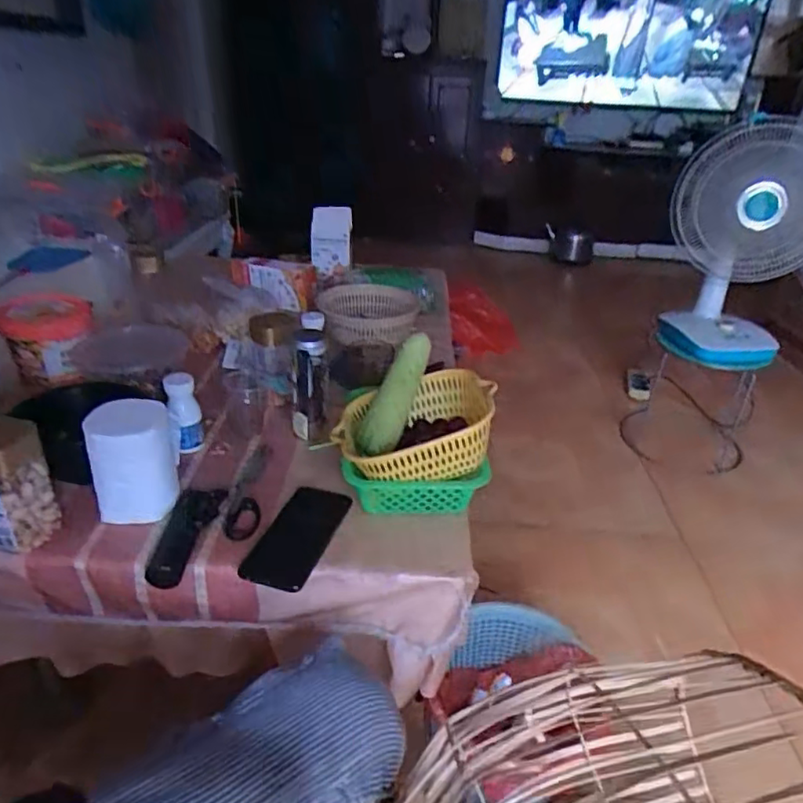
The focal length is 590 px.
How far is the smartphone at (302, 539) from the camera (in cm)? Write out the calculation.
Edges: (326, 490), (264, 586)
Physical size across the line of sight ≈ 13.6 cm
Size in pixels = √((326 − 264)² + (586 − 490)²) = 114 px
Distance = focal length × physical size ÷ size in pixels = 590 × 13.6 ÷ 114 = 70.4 cm
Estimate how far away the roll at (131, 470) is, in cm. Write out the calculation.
Edges: (131, 398), (131, 525)
Physical size across the line of sight ≈ 15.3 cm
Size in pixels = 525 − 398 = 127 px
Distance = focal length × physical size ÷ size in pixels = 590 × 15.3 ÷ 127 = 71.1 cm
